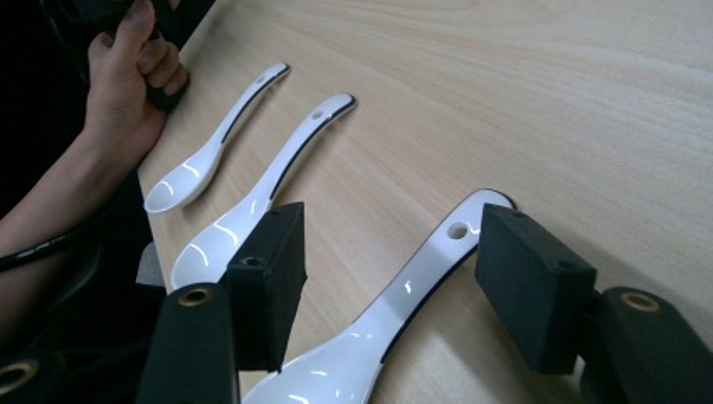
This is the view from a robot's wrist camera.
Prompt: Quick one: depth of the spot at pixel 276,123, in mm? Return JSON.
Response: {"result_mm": 232}

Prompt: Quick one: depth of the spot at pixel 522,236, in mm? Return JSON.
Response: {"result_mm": 78}

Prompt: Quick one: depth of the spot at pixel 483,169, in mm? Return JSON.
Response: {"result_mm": 136}

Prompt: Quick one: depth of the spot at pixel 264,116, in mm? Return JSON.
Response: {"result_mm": 246}

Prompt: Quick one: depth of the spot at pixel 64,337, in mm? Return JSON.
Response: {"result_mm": 345}

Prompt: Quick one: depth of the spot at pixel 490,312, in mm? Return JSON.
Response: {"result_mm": 115}

